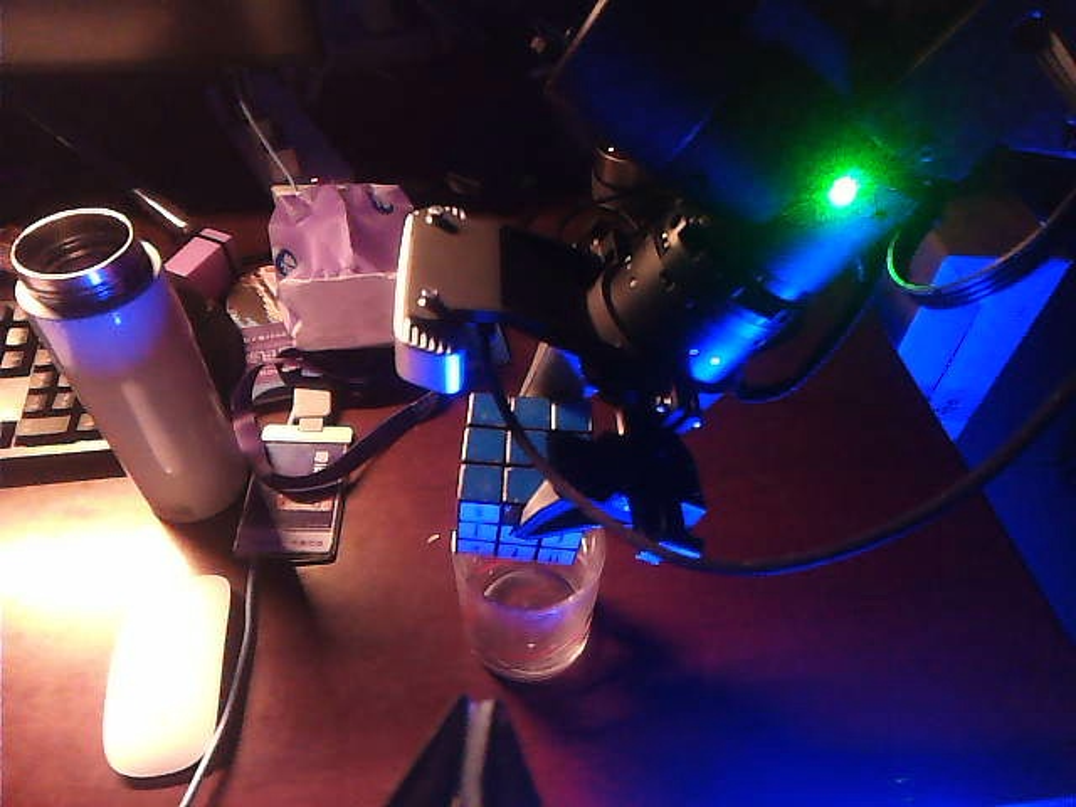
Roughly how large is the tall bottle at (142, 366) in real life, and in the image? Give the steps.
Real size ≈ 20.3 cm
Opposite edges: (49, 216), (228, 504)
Apparent size = √((228 − 49)² + (504 − 216)²) = 339 px
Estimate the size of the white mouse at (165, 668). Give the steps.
Real size ≈ 10.5 cm
Opposite edges: (154, 776), (174, 585)
Apparent size = √((174 − 154)² + (776 − 585)²) = 192 px
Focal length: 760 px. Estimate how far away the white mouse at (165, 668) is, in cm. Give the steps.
Depth = focal length × real size ÷ apparent size = 760 × 10.5 ÷ 192 = 41.6 cm
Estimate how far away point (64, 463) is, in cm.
51.1
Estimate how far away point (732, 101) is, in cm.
21.3
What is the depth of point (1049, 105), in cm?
19.2
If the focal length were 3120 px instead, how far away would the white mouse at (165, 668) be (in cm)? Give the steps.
Depth = focal length × real size ÷ apparent size = 3120 × 10.5 ÷ 192 = 170.6 cm
